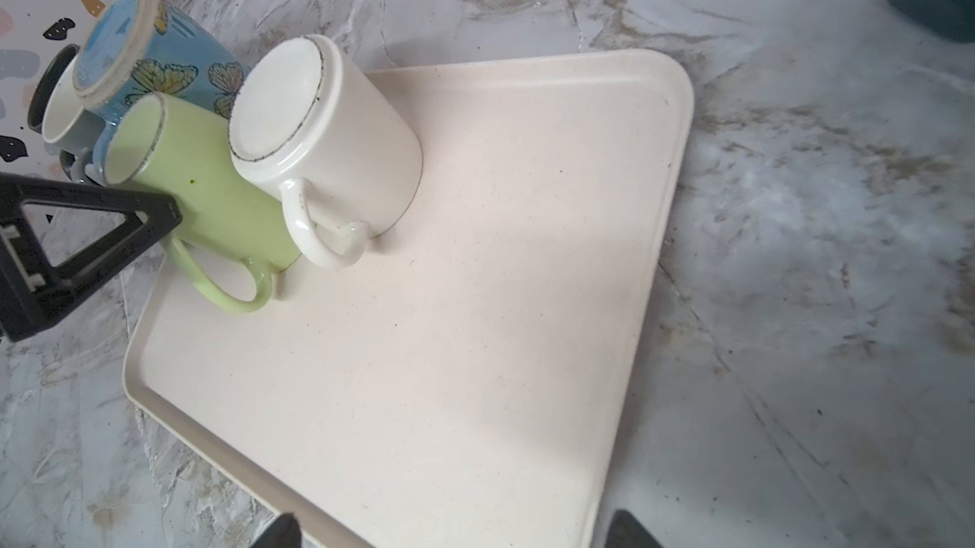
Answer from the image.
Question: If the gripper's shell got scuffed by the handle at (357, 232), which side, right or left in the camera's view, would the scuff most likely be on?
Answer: Left.

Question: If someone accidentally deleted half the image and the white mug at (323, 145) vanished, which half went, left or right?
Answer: Left.

